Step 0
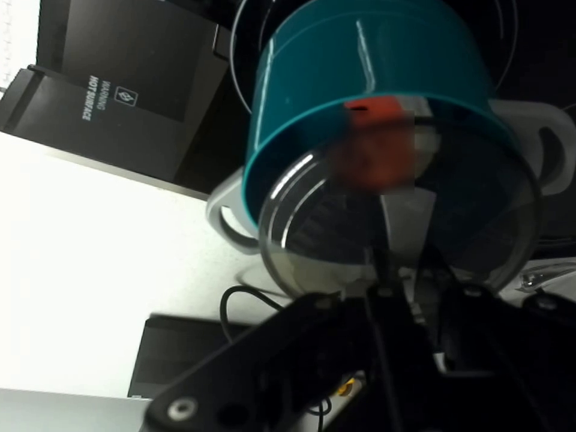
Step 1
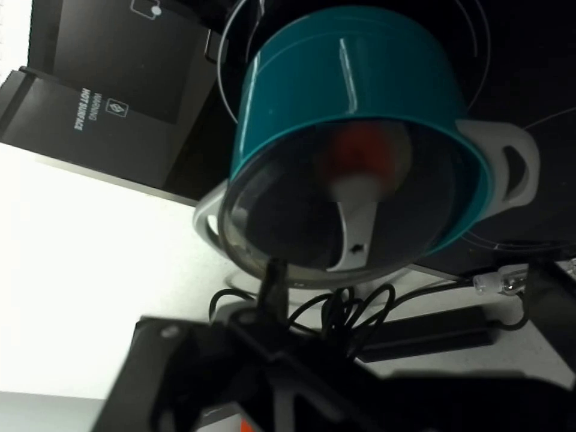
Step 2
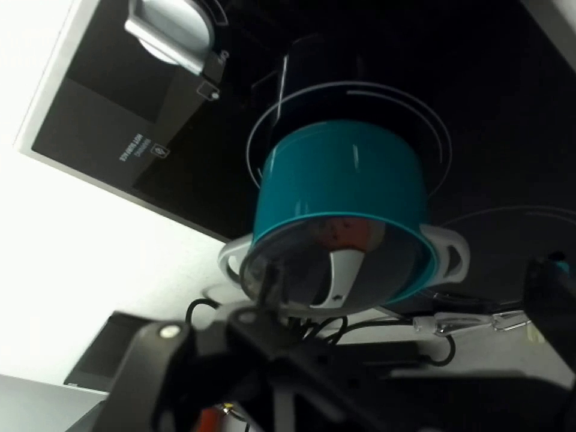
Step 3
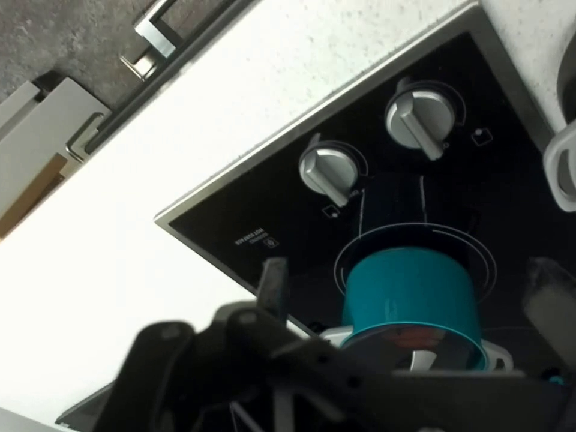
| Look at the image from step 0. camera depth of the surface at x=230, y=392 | 8.9 centimeters |
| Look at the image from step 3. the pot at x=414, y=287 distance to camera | 32.0 centimeters |
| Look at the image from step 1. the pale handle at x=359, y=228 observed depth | 18.4 centimeters |
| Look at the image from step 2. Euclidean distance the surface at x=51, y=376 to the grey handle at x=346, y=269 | 78.9 centimeters |
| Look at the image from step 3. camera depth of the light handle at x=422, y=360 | 32.2 centimeters |
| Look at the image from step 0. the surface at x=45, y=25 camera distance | 21.2 centimeters |
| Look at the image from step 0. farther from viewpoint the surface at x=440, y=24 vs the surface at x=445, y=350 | the surface at x=440, y=24 |
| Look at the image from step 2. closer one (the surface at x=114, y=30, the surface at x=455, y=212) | the surface at x=114, y=30 |
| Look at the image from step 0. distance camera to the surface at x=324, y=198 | 15.8 centimeters |
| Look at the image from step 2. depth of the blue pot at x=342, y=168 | 23.8 centimeters |
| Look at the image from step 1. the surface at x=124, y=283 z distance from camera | 44.9 centimeters |
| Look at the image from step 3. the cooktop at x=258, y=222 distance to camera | 37.6 centimeters |
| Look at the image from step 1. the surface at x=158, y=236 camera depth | 37.6 centimeters |
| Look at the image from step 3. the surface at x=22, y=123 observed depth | 124.7 centimeters |
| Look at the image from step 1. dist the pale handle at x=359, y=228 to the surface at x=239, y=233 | 5.3 centimeters |
